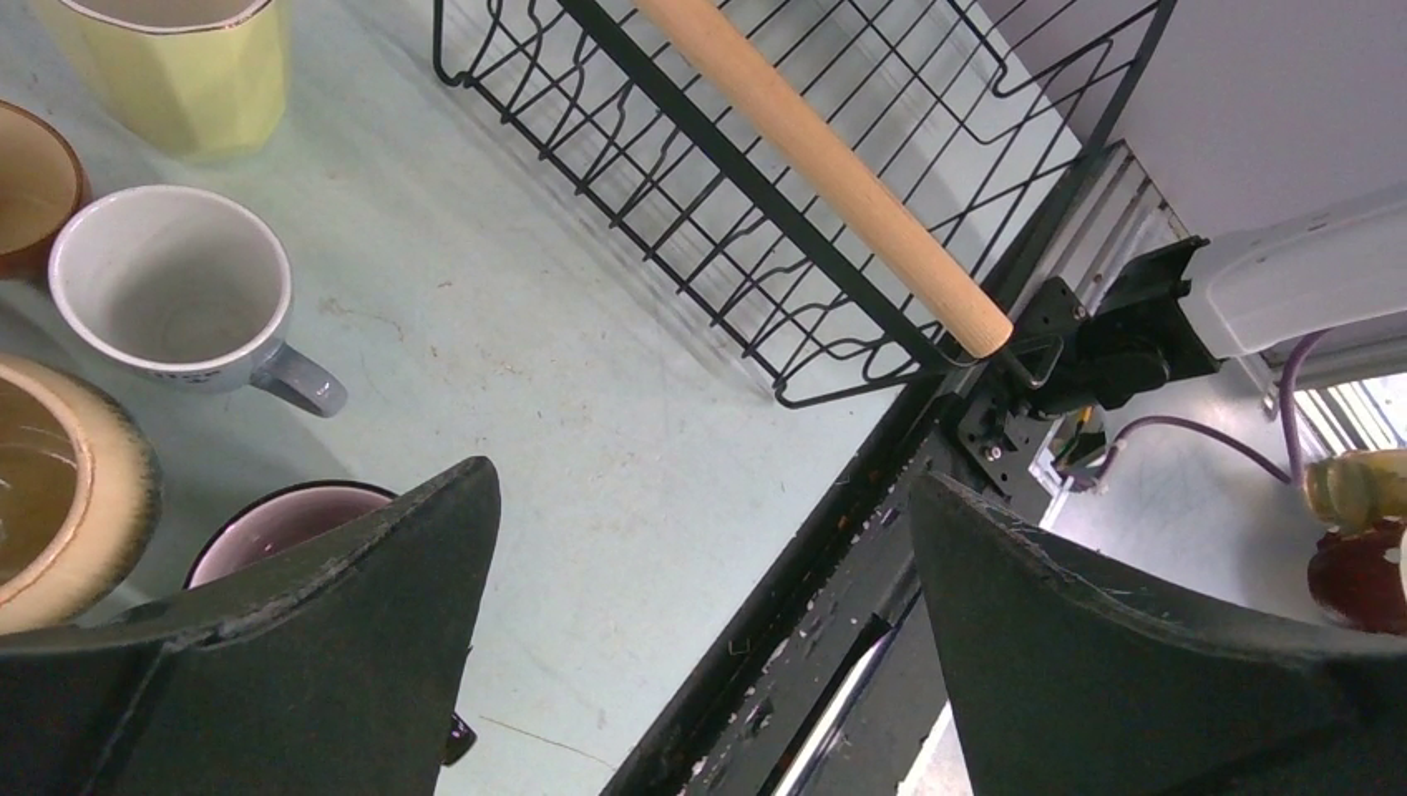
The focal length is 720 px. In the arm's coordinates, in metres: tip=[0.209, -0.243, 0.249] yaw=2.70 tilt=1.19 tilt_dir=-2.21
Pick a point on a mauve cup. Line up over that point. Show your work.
Mauve cup: pixel (314, 506)
Where the gripper would land: (493, 546)
Offset right in the picture ≈ -0.078 m
Offset up in the picture ≈ 0.008 m
Picture right, in the arm's axes = (cos(yaw), sin(yaw)) = (cos(2.70), sin(2.70)) = (-0.904, 0.427)
Picture up, in the arm's axes = (-sin(yaw), cos(yaw)) = (-0.427, -0.904)
Move = offset right × picture right + offset up × picture up = -0.078 × (-0.904, 0.427) + 0.008 × (-0.427, -0.904) = (0.067, -0.041) m
Goal = tip + move = (0.209, -0.243) + (0.067, -0.041) = (0.276, -0.284) m
Distance to move = √(0.067² + (-0.041)²) = 0.079 m
Lined up to begin with (within 0.02 m)? 0.079 ≥ 0.02, so no
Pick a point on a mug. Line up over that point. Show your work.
Mug: pixel (168, 261)
Where the gripper would land: (493, 546)
Offset right in the picture ≈ -0.143 m
Offset up in the picture ≈ 0.106 m
Picture right, in the arm's axes = (cos(yaw), sin(yaw)) = (cos(2.70), sin(2.70)) = (-0.904, 0.427)
Picture up, in the arm's axes = (-sin(yaw), cos(yaw)) = (-0.427, -0.904)
Move = offset right × picture right + offset up × picture up = -0.143 × (-0.904, 0.427) + 0.106 × (-0.427, -0.904) = (0.084, -0.157) m
Goal = tip + move = (0.209, -0.243) + (0.084, -0.157) = (0.293, -0.400) m
Distance to move = √(0.084² + (-0.157)²) = 0.178 m
Lined up to begin with (within 0.02 m)? 0.178 ≥ 0.02, so no
